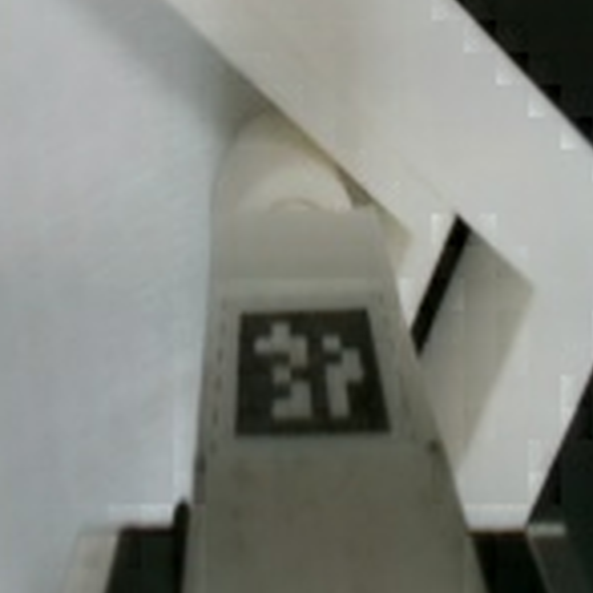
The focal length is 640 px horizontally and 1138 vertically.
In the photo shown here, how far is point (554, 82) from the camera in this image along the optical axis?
161 mm

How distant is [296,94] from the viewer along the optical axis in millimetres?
125

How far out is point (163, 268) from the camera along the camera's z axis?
158mm

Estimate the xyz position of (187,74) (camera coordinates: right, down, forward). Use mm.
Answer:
(-26, -29, 148)

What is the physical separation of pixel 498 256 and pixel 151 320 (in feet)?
0.279

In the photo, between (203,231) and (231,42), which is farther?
(203,231)

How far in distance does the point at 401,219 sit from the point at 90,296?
0.254 ft

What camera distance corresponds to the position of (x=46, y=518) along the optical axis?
17.0 cm

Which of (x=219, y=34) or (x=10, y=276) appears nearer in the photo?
(x=219, y=34)

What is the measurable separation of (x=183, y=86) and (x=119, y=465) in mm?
60

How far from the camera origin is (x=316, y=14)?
12.1cm

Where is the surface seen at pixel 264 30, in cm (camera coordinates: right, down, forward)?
(-0.6, -2.9, 12.1)

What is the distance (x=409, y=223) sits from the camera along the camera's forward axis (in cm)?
13.5

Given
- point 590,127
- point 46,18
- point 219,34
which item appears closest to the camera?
point 219,34

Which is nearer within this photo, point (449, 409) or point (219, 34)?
point (219, 34)

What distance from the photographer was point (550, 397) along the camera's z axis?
14.9cm

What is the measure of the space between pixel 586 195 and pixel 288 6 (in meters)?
0.069

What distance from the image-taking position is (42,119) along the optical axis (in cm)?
14.6

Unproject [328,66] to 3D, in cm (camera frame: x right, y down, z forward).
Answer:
(0.6, -2.5, 12.4)

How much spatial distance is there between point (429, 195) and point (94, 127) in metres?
0.078

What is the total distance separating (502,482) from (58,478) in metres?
0.112

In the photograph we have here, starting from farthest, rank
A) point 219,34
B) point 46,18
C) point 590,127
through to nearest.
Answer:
point 590,127 > point 46,18 > point 219,34

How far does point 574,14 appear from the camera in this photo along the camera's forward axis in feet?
0.514
